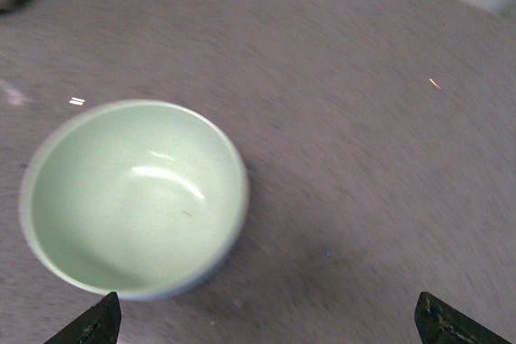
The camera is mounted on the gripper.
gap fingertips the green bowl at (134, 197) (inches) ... 7.6
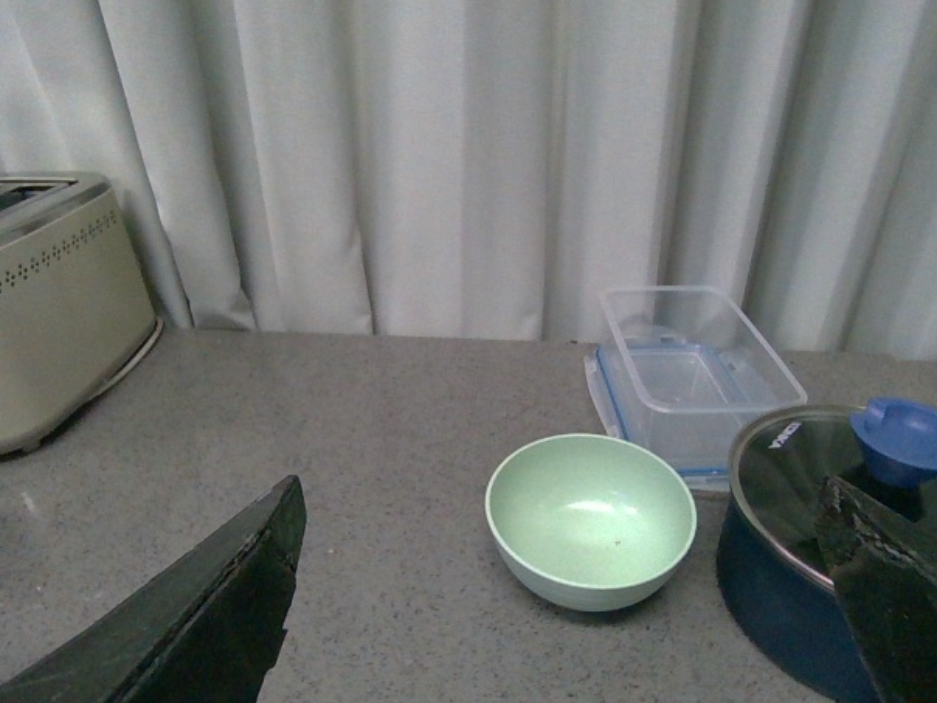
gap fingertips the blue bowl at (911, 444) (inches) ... 12.1
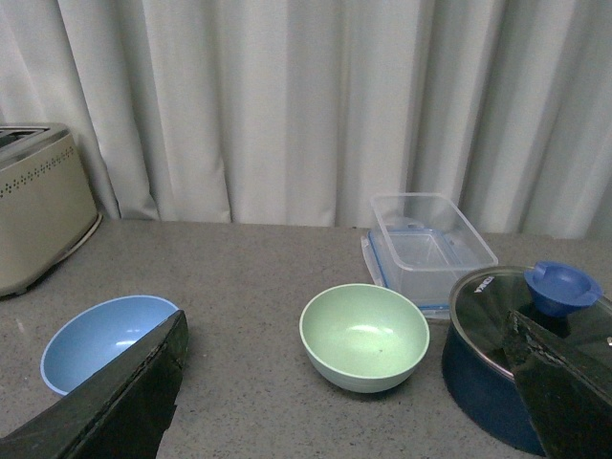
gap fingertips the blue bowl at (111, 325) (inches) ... 16.0
